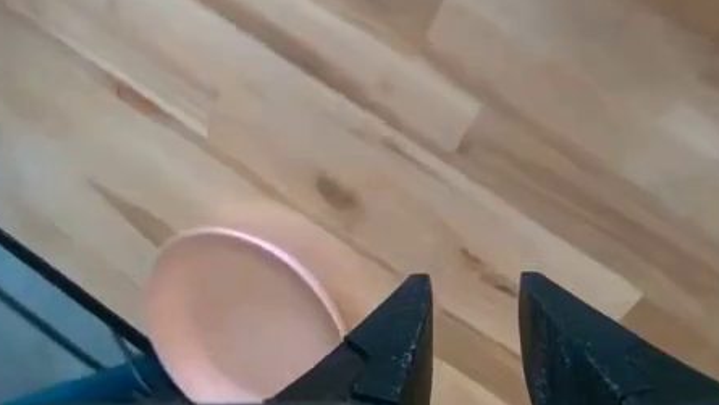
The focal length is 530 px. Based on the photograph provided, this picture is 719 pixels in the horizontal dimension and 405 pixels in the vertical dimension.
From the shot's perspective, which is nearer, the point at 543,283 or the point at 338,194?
the point at 543,283

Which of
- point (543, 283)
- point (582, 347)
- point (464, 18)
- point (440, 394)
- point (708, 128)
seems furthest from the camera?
point (440, 394)

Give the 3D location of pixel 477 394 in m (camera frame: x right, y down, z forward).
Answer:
(0.088, 0.142, 0.378)

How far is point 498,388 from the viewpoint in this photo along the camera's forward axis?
0.368m

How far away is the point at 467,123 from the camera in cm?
31.3

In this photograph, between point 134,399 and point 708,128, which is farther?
point 134,399

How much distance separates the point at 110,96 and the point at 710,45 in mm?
416

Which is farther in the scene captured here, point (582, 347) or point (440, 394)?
point (440, 394)

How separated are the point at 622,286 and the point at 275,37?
0.272 m

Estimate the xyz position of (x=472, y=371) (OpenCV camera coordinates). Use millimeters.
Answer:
(83, 124, 373)

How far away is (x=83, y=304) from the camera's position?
0.548 meters

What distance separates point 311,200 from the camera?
38.4 centimetres

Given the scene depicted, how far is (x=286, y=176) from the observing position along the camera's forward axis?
0.387 meters

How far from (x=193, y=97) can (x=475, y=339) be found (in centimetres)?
26.9

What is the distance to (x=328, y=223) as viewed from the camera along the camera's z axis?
384 mm

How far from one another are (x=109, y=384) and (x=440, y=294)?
1.132 feet

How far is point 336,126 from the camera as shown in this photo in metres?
0.354

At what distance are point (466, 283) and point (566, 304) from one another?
10.67 inches

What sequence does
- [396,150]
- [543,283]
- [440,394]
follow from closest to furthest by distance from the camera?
[543,283] < [396,150] < [440,394]

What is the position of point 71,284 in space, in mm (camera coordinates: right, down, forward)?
(-279, 81, 548)

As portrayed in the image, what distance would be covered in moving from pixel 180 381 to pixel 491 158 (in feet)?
1.136

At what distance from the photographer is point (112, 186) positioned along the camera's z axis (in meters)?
0.472

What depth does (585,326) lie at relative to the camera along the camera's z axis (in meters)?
0.076
